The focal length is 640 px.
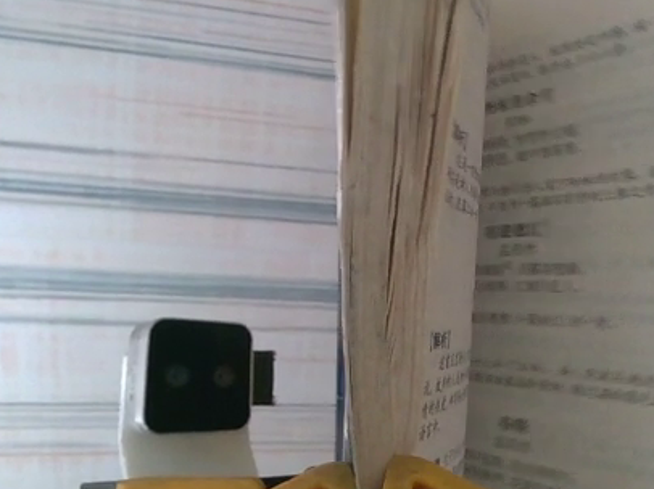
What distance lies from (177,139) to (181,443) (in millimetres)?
322

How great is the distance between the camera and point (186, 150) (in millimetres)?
475

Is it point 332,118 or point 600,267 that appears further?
point 332,118

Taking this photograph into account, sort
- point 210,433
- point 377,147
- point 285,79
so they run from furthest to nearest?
1. point 285,79
2. point 210,433
3. point 377,147

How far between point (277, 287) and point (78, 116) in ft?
0.628

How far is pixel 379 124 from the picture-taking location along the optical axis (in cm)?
9.2

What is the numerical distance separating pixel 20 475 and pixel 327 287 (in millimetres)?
292

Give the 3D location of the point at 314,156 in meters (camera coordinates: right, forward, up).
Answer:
(-0.009, 0.490, 0.067)

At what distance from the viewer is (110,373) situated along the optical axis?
0.511 m

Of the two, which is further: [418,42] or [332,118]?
[332,118]

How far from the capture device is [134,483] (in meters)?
0.158

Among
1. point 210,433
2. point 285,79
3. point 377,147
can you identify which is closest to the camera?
point 377,147

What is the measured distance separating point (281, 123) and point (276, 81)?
3.0cm

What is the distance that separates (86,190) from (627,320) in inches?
14.94

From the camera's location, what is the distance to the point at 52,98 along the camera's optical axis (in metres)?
0.452

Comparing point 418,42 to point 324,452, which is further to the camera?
point 324,452

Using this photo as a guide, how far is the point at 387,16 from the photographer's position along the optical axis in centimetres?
9.2

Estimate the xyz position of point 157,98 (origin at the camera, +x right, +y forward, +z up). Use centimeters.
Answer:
(-12.0, 46.2, 10.3)

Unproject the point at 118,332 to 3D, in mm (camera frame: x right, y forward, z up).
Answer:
(-162, 504, -69)

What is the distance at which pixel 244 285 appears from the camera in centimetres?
51.1

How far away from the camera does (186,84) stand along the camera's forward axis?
1.517ft

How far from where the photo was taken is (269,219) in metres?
0.499

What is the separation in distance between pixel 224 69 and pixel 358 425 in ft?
1.347
